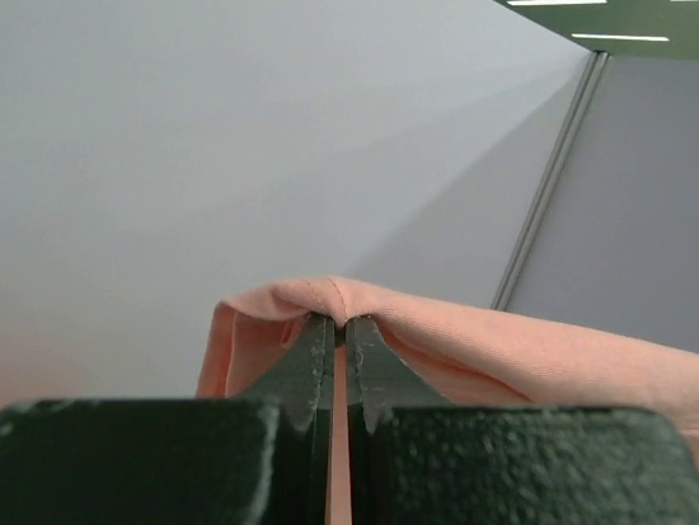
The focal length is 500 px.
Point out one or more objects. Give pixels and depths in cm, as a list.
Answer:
- cloth (470, 354): 17.5 cm

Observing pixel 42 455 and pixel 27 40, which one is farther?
pixel 27 40

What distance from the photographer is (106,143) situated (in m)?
0.677

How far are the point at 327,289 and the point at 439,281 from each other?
964 millimetres

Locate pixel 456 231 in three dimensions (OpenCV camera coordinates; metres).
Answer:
(0.229, -0.065, 1.059)

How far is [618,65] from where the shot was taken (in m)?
1.046

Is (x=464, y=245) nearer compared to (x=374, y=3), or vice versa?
(x=374, y=3)

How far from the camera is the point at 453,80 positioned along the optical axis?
0.915 metres

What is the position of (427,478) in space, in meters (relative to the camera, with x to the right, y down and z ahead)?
(0.005, 0.014, 0.032)

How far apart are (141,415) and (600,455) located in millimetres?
31

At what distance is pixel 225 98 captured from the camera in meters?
0.732

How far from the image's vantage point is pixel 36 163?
0.647 meters

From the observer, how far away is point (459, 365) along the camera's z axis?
0.599 ft

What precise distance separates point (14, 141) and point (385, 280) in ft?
2.181

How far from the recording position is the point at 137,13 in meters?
0.638

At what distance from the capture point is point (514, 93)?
0.995 m

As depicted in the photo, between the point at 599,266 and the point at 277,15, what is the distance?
2.569 feet

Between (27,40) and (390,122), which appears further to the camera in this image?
(390,122)
